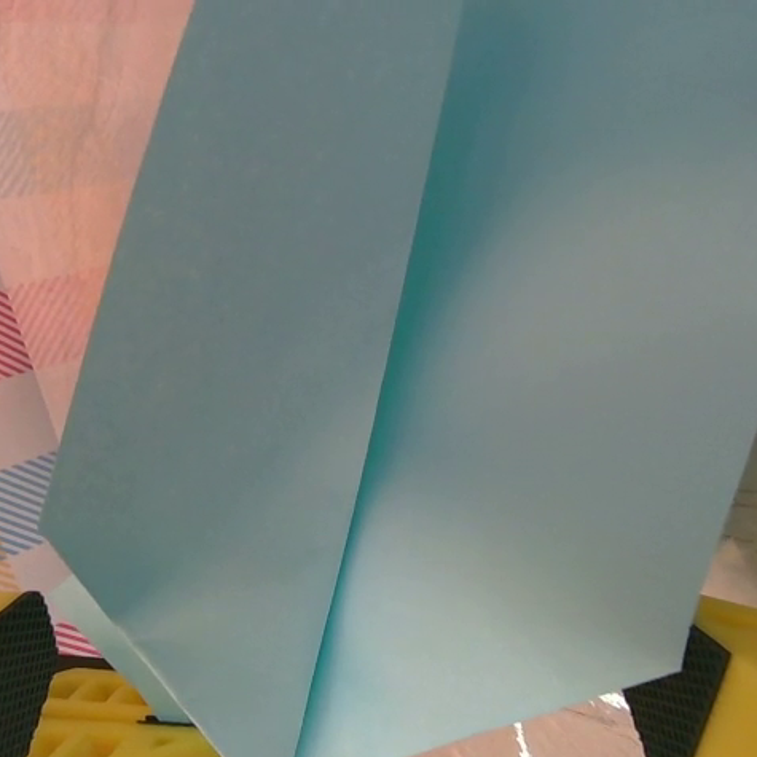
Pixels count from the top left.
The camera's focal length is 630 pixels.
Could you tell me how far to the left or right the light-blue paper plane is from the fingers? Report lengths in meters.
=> Compared with the fingertips, the light-blue paper plane sits off to the side by 0.017 metres right.
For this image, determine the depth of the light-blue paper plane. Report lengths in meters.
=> Judging by eye, the light-blue paper plane is 0.091 metres from the camera.
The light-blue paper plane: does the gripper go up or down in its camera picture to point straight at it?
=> For the fingers to point right at the light-blue paper plane, the wrist-cam view says move up.
